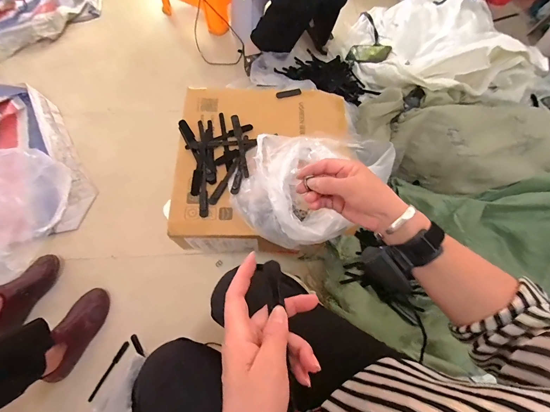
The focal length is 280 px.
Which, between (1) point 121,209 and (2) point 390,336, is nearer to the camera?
(2) point 390,336

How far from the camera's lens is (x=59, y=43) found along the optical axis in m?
1.219

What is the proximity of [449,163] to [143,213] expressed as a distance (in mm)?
1008

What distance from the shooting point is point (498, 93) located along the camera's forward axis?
873mm

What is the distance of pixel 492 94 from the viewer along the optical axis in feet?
2.897

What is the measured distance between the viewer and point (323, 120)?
64.7cm

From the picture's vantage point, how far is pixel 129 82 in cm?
111.2

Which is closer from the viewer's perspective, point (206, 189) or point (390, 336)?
point (206, 189)

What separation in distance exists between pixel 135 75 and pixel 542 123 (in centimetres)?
139.6

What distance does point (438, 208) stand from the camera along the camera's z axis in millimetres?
741

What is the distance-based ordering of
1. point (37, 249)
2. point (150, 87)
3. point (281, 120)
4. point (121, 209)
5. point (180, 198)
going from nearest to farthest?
point (180, 198) → point (281, 120) → point (37, 249) → point (121, 209) → point (150, 87)

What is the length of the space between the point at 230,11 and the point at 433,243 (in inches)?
50.37

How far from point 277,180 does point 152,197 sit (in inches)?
28.78

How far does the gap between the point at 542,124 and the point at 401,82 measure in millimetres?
403

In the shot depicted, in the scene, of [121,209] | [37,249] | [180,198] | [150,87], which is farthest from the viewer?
[150,87]

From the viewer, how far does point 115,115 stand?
1.059 meters

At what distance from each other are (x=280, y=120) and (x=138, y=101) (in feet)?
2.430

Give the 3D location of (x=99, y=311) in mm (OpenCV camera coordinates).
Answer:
(-487, 293, 766)

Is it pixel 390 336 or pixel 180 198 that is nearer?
pixel 180 198

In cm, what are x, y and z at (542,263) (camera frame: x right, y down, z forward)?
(62.5, 13.4, 64.5)

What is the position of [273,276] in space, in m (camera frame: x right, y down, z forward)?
(-0.004, 0.131, 0.514)

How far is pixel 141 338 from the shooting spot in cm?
75.3

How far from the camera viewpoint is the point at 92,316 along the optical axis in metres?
0.752
